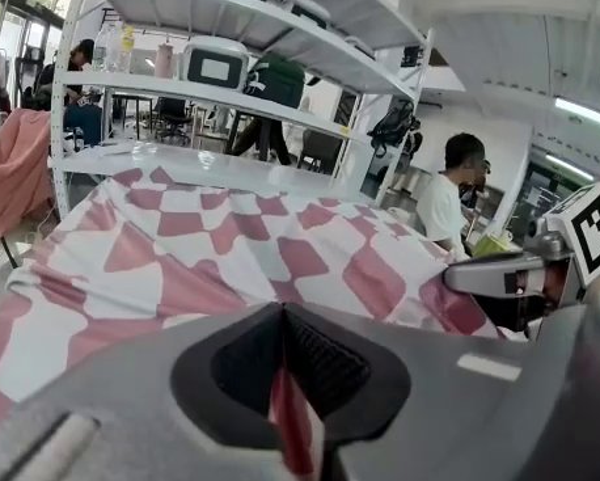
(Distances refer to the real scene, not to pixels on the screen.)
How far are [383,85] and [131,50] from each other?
4.909 ft

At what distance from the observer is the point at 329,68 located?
1.069 m

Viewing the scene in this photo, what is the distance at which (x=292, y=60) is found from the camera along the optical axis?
1.070 m

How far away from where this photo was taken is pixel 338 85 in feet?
4.475

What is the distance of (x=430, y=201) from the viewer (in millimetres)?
969

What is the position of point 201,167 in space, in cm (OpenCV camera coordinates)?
(-51.8, -37.5, 90.5)

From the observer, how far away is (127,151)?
74.2cm

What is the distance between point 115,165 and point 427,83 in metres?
4.995

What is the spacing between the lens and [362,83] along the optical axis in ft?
3.845

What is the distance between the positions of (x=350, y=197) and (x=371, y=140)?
0.410m

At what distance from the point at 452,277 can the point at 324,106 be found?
4338 millimetres

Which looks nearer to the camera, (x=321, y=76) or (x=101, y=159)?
(x=101, y=159)

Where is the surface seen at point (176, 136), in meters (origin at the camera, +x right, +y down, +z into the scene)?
(-2.508, -2.044, 3.175)

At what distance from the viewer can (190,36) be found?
0.716 m

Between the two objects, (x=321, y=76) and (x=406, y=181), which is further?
(x=406, y=181)

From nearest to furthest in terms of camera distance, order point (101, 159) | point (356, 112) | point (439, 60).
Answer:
1. point (101, 159)
2. point (356, 112)
3. point (439, 60)

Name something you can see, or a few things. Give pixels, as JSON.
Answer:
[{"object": "tablecloth", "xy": [291, 431]}]

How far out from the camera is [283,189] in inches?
40.96
